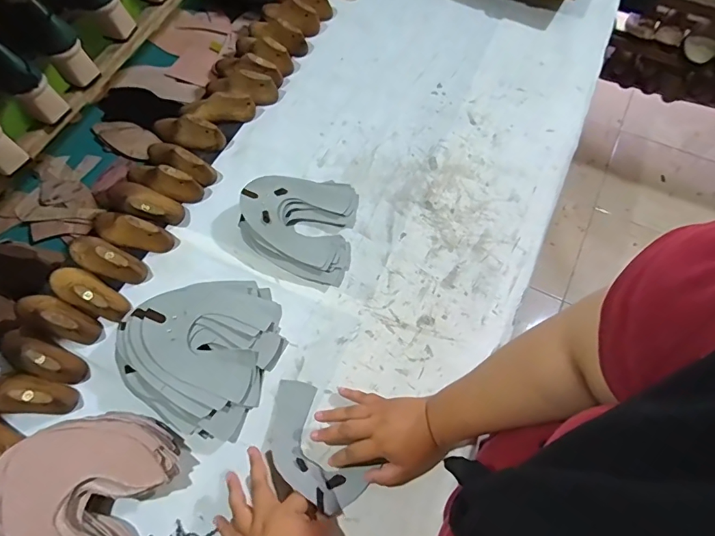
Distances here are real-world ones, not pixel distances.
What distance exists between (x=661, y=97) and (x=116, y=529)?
6.553ft

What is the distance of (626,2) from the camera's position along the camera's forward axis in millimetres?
1260

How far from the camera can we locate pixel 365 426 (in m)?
0.540

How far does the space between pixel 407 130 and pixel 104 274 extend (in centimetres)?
56.9

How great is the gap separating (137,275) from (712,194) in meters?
1.969

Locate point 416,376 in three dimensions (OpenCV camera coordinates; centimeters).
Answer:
(8.4, 15.4, 61.9)

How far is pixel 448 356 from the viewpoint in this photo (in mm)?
627

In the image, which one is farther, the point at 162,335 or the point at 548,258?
the point at 548,258

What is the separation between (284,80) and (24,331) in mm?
626

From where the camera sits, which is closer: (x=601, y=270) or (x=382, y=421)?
(x=382, y=421)

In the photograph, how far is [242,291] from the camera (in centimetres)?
65.8

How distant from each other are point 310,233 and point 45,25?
49.7cm

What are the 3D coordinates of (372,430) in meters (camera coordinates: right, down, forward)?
(0.019, 0.200, 0.536)

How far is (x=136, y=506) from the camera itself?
567 millimetres

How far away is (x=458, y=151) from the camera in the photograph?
78.7 cm

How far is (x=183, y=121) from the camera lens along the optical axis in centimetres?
77.2

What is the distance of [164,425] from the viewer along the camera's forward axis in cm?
59.4

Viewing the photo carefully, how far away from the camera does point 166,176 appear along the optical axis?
0.720m

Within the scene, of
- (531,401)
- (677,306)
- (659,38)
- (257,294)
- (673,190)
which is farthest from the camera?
(673,190)

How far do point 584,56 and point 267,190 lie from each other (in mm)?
715

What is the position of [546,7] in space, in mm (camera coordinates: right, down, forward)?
(396, -545, 909)

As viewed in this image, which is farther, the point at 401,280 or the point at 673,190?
the point at 673,190

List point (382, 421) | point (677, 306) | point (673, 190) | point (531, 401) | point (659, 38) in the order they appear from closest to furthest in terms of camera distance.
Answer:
point (677, 306), point (531, 401), point (382, 421), point (659, 38), point (673, 190)
